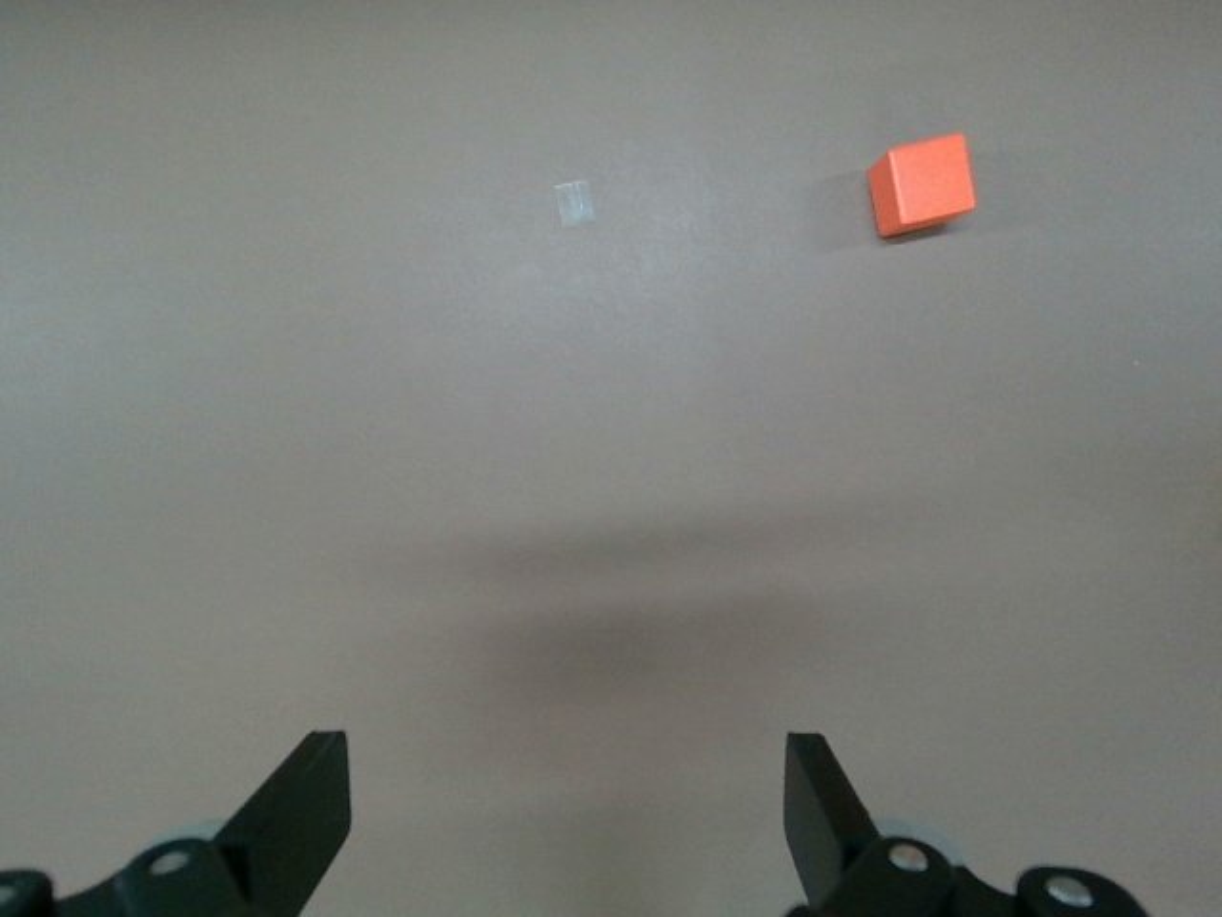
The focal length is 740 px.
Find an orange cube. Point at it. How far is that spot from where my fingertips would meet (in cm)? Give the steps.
Where the fingertips would meet: pixel (570, 746), depth ≈ 16.4 cm
Orange cube: pixel (923, 190), depth ≈ 48.0 cm
Forward = object depth − fingertip depth = 48.0 − 16.4 = 31.6 cm
Right of the fingertips ≈ 21.0 cm
Down from the fingertips ≈ -24.3 cm
Distance = √(forward² + right² + down²) = √(31.6² + 21.0² + (-24.3)²) = 45.1 cm
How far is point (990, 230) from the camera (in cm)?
52.4
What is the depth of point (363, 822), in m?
0.599
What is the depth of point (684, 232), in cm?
53.4
